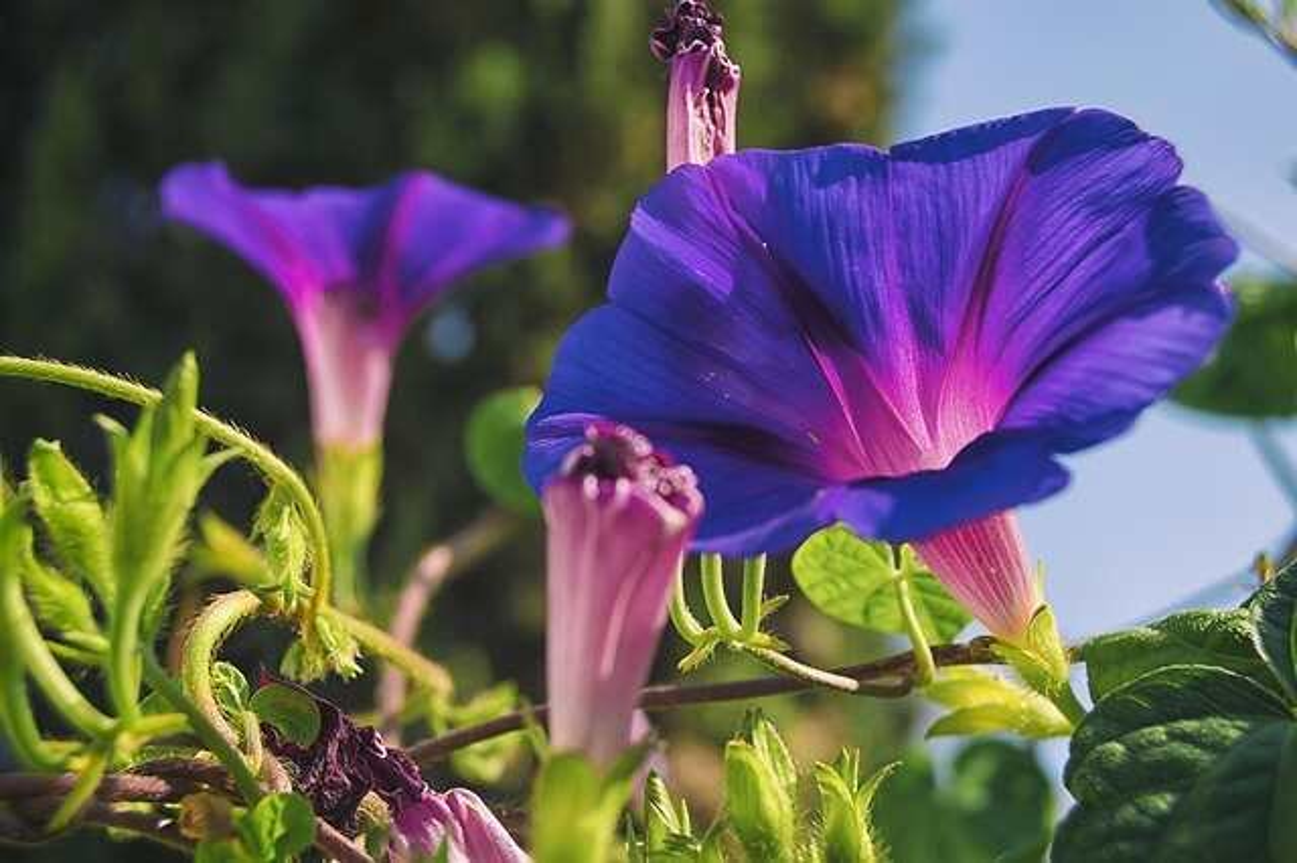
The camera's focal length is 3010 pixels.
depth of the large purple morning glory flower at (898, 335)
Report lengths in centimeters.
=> 31.7 centimeters
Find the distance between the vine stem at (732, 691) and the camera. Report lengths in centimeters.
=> 31.5 centimeters
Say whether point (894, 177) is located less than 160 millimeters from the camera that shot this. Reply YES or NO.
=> NO
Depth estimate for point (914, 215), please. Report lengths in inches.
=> 12.3 inches
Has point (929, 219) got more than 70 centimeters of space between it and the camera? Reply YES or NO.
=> NO
